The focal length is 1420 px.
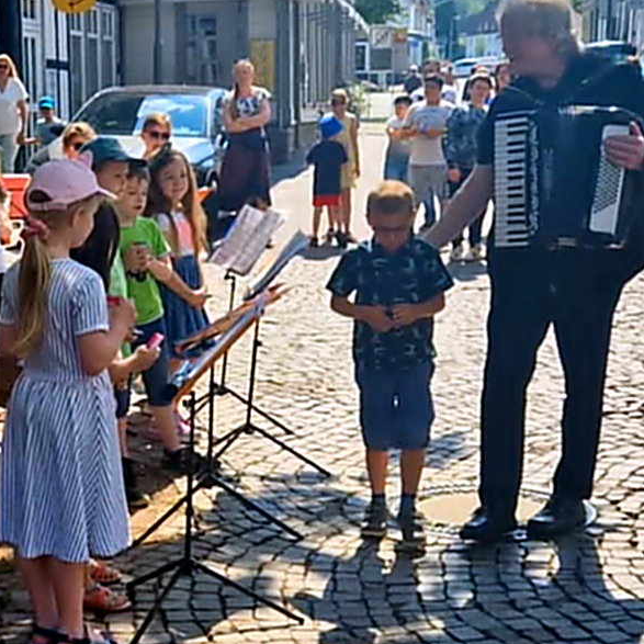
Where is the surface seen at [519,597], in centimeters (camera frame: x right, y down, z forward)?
(72, 101, 521)

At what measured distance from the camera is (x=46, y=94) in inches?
1043

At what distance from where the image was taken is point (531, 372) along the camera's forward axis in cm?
594

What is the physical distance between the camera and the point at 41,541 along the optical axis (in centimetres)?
447

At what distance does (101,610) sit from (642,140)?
8.86 ft

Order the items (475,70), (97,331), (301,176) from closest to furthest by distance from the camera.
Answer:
1. (97,331)
2. (475,70)
3. (301,176)

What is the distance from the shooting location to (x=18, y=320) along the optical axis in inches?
171

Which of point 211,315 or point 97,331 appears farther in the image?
point 211,315

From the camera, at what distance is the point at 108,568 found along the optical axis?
5392 mm

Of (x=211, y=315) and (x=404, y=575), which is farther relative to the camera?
(x=211, y=315)

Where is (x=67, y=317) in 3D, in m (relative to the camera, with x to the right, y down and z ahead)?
(-0.77, -0.01, 4.32)

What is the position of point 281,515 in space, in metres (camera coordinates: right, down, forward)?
(-0.18, 0.84, 6.22)

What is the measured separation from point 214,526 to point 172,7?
26868 mm

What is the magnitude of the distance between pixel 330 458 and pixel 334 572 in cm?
159

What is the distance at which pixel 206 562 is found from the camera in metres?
5.58

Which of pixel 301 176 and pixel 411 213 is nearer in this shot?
pixel 411 213

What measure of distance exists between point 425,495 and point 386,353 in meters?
0.98

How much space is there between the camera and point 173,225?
7.16 metres

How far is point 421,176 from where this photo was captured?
1436cm

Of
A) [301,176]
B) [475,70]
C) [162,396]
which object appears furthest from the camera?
[301,176]

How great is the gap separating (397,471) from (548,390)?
6.04 ft

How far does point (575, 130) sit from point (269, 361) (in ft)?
13.7

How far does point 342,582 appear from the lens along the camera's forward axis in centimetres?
543
